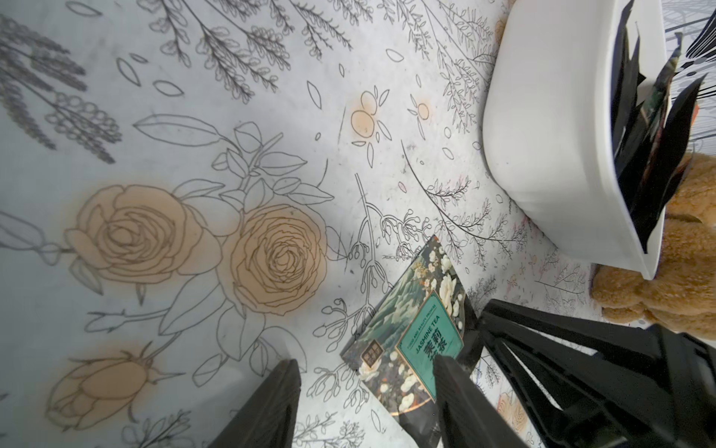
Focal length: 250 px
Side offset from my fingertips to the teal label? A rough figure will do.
right: 40mm

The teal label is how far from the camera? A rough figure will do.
roughly 149mm

